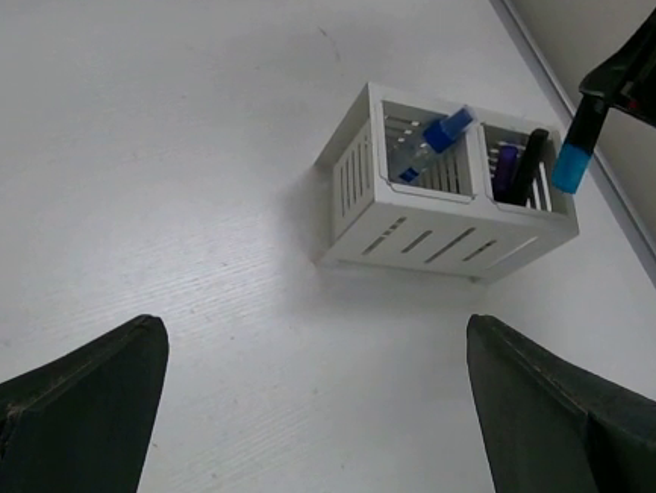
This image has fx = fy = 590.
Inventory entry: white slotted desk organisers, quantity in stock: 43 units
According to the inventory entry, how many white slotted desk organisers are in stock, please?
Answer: There are 43 units in stock.
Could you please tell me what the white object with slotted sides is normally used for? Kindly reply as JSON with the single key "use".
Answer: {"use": "holding and organising small items such as pens"}
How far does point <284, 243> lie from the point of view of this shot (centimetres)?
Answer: Approximately 53.2 centimetres
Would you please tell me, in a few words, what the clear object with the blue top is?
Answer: A small clear bottle
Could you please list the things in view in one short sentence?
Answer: There is a white slotted holder with a clear blue-topped bottle and dark pen-like items in it, a black object with a bright blue tip, and two dark gripper fingers over a white surface.
